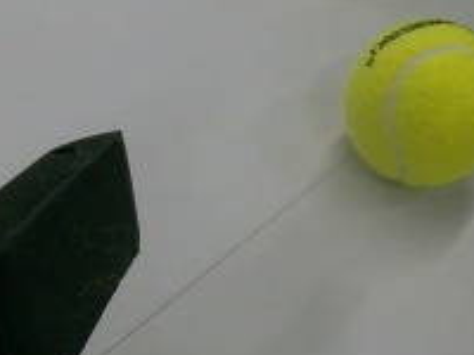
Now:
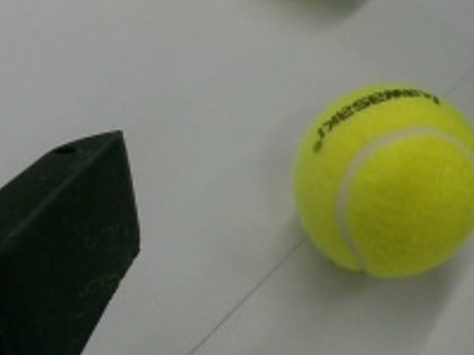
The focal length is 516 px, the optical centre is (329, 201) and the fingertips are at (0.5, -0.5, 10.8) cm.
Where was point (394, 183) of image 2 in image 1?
[436, 87]
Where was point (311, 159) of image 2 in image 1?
[364, 72]
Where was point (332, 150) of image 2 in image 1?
[383, 62]
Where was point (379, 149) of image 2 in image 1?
[423, 60]
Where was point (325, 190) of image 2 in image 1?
[376, 95]
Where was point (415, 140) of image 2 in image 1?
[454, 55]
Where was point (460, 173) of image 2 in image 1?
out of view
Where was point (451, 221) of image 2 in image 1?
out of view
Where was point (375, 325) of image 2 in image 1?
[407, 228]
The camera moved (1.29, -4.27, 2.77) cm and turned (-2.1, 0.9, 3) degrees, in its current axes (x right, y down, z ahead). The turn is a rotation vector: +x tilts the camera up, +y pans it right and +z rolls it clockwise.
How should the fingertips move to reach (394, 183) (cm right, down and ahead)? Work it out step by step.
In image 1: (436, 87)
Lens distortion: small
With the camera's turn undone = (436, 87) rotated by (2.1, -0.9, -3) degrees = (422, 62)
Parallax in y = 62 - 183 = -121 px
Pixels from centre = 62 - 201 = -139 px
Depth = (focal length × move down - pixels from centre × move ahead) / parallax = (516 × (-4.27) - (-139) × 2.77) / (-121) = (-2203.32 - (-385.03)) / (-121) = -1818.29 / (-121) = 15.0 cm
Right of the camera = (x - centre x) × depth / focal length = (394 - 329) × 15.0 / 516 = 1.9 cm
Down from the camera = (y - centre y) × depth / focal length = (183 - 201) × 15.0 / 516 = -0.5 cm
Offset = (right, down, depth) - fingertips = (1.9, -0.5, 15.0) - (0.5, -0.5, 10.8) = (1.4, 0.0, 4.2) cm
Between the fingers? no
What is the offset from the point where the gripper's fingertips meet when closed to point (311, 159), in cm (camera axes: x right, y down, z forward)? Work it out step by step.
In image 1: (364, 72)
Lens distortion: small
With the camera's turn undone = (364, 72) rotated by (2.1, -0.9, -3) degrees = (349, 50)
Parallax in y = 50 - 159 = -109 px
Pixels from centre = 50 - 201 = -151 px
Depth = (focal length × move down - pixels from centre × move ahead) / parallax = (516 × (-4.27) - (-151) × 2.77) / (-109) = (-2203.32 - (-418.27)) / (-109) = -1785.05 / (-109) = 16.4 cm
Right of the camera = (x - centre x) × depth / focal length = (311 - 329) × 16.4 / 516 = -0.6 cm
Down from the camera = (y - centre y) × depth / focal length = (159 - 201) × 16.4 / 516 = -1.3 cm
Offset = (right, down, depth) - fingertips = (-0.6, -1.3, 16.4) - (0.5, -0.5, 10.8) = (-1.1, -0.8, 5.6) cm
Between the fingers? no
